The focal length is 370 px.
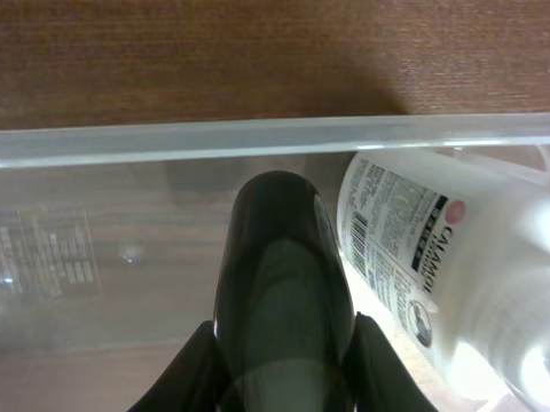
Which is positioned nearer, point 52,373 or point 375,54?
point 375,54

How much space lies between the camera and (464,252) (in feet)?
0.306

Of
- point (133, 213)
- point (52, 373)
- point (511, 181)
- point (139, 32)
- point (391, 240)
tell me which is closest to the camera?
point (511, 181)

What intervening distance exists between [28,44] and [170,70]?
0.188 feet

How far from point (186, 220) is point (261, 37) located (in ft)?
0.296

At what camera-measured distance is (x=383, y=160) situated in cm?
14.7

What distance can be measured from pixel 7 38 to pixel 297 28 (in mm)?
119

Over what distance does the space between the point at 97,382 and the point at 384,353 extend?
0.192 m

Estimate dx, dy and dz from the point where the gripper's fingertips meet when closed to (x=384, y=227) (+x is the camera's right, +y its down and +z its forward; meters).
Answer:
(0.041, -0.027, 0.037)

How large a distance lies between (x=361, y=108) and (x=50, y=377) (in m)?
0.215

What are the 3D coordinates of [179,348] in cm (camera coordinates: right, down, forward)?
(-5.3, 7.8, 20.3)

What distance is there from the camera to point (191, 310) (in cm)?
19.6

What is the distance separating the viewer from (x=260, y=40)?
0.159 metres

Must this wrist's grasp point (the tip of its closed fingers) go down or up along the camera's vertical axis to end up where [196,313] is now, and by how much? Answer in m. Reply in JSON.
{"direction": "down", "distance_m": 0.023}

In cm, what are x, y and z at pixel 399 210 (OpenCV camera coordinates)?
(4.1, 0.1, 12.4)

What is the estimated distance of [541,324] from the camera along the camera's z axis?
7.7 centimetres

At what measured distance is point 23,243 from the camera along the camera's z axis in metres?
0.171

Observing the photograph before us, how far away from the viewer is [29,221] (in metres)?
0.168

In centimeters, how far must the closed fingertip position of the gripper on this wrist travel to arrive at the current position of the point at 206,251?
9.8

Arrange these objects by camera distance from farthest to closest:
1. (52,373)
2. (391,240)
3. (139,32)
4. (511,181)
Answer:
(52,373)
(139,32)
(391,240)
(511,181)

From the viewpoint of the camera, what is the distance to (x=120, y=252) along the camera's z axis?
18.0 cm

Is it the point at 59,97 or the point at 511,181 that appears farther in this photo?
the point at 59,97

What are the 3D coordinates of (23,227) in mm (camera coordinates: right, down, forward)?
(-117, 10, 169)

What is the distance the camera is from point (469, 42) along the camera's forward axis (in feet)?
0.561

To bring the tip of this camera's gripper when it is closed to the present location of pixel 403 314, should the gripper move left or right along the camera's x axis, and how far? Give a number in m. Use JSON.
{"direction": "right", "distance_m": 0.045}

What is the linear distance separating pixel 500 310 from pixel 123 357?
186 mm

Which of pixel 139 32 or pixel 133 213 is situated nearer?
pixel 139 32
